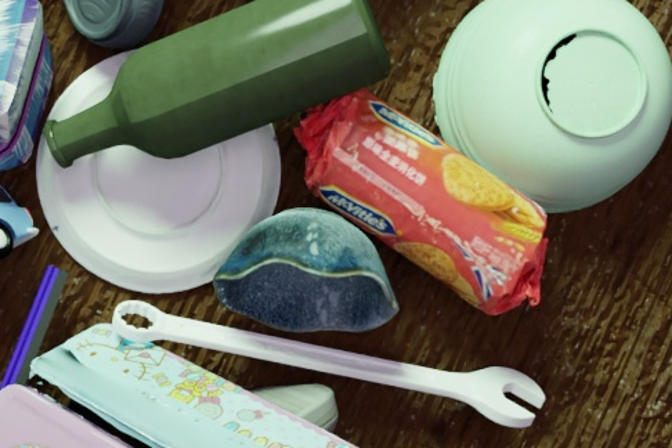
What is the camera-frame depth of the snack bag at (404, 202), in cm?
77.8
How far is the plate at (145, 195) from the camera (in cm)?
80.4
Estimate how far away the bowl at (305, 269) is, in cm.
76.8
